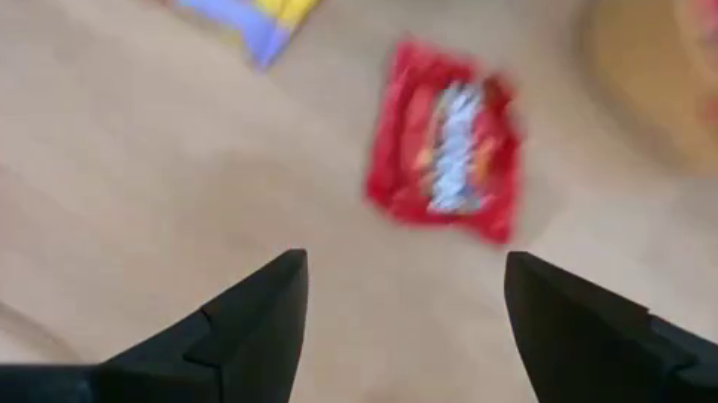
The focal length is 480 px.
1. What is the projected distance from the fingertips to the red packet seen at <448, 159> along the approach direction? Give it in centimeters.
10.5 cm.
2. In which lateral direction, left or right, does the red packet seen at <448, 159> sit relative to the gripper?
Right.
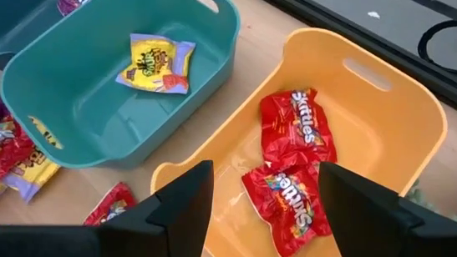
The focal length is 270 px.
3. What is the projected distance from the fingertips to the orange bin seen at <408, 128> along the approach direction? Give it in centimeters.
11.6 cm.
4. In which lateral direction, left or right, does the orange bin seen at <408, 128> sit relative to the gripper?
Right.
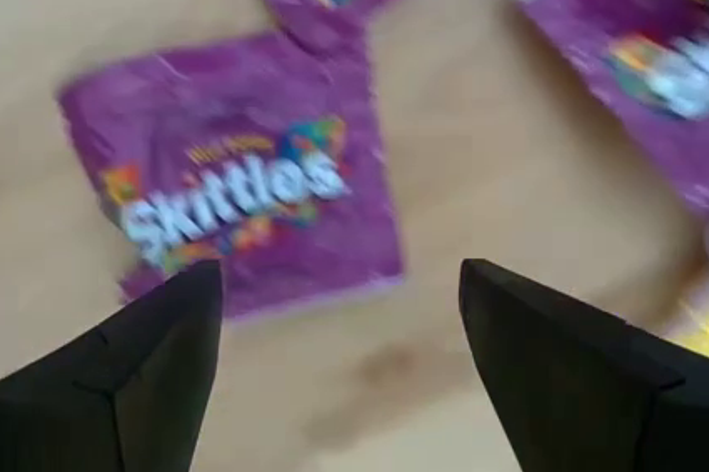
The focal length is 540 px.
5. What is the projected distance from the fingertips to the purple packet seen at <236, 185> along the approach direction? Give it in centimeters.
3.1 cm.
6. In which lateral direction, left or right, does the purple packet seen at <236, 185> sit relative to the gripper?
Left.
